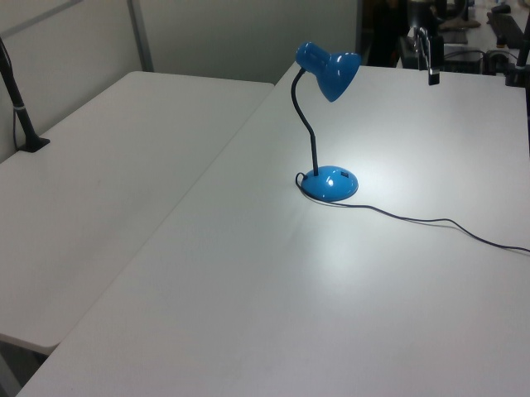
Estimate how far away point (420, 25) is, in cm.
99.4
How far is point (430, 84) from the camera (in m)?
1.043
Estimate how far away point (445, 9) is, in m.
0.986
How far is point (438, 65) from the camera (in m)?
0.996
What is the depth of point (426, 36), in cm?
99.9
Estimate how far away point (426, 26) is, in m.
0.989
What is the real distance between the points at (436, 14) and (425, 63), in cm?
14.7
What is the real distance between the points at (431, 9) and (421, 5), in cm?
1.9
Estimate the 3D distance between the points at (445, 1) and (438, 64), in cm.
12.0
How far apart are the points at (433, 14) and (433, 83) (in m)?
0.134
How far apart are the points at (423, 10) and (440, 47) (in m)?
0.078
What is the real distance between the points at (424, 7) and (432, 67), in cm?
11.5
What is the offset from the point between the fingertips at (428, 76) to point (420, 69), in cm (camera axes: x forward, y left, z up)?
3.4, 0.7, 2.5
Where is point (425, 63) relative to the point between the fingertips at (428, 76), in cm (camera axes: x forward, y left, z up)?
2.7, -0.1, 3.6
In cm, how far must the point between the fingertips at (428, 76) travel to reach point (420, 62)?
4.7
